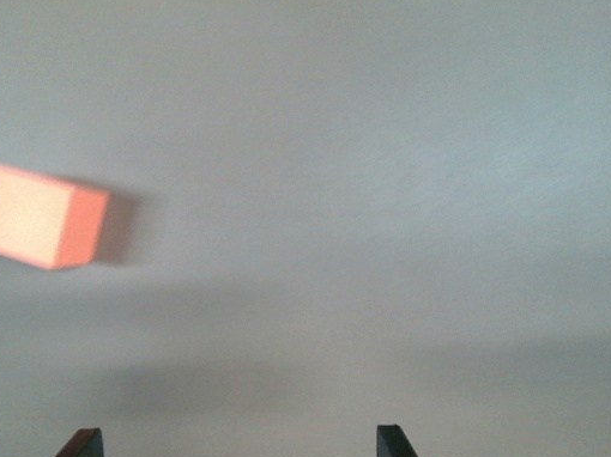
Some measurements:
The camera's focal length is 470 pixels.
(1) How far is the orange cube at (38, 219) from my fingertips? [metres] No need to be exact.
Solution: ~0.24 metres.
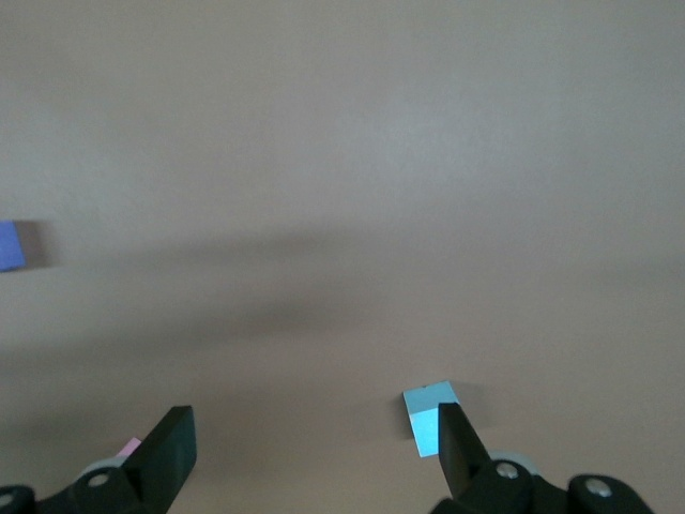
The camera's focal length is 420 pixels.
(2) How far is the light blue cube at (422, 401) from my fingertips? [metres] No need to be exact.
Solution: ~0.38 metres.
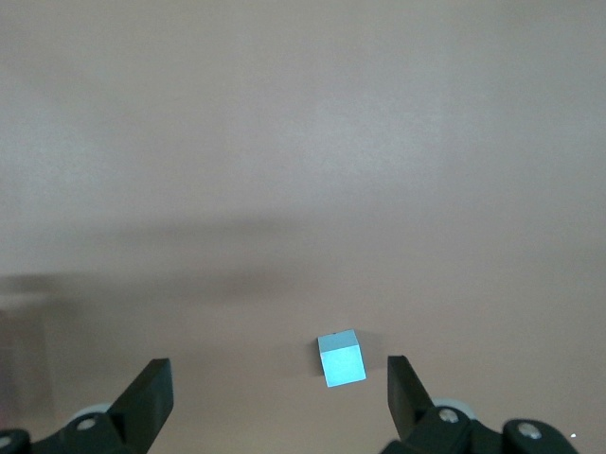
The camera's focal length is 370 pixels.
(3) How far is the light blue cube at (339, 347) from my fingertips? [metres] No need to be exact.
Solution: ~0.43 metres.
